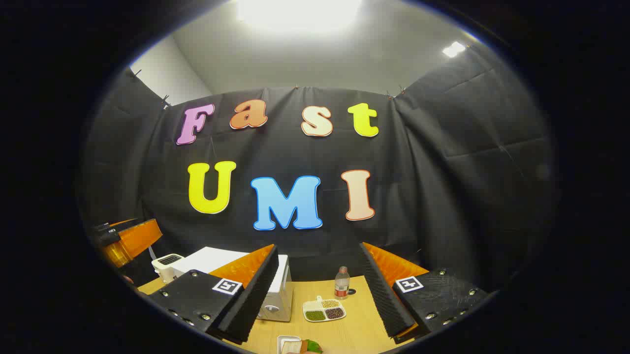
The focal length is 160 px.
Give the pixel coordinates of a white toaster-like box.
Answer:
(167, 263)

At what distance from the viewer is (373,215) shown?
808 millimetres

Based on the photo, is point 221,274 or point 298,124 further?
point 298,124

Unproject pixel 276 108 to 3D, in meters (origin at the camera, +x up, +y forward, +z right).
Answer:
(0.460, 0.792, -0.222)

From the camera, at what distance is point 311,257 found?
2.356 ft

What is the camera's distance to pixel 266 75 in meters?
1.597

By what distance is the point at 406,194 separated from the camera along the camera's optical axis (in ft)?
2.626

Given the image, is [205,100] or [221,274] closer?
[221,274]

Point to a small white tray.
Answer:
(280, 343)

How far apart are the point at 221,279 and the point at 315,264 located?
77.6 centimetres

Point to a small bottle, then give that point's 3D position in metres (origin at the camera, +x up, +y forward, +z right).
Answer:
[341, 283], at (-0.459, 0.488, 0.099)

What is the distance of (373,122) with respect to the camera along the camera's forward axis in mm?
880

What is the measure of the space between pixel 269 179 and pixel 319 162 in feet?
0.884

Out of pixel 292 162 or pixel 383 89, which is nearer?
pixel 292 162

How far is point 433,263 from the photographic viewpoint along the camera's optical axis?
1.859 ft

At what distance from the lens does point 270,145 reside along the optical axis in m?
0.773

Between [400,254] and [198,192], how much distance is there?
3.924ft

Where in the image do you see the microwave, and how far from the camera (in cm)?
(211, 259), 44.3 cm

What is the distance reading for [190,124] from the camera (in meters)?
0.675

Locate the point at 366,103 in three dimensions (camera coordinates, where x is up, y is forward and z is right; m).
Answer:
(0.571, 0.889, 0.332)

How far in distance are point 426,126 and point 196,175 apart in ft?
4.248
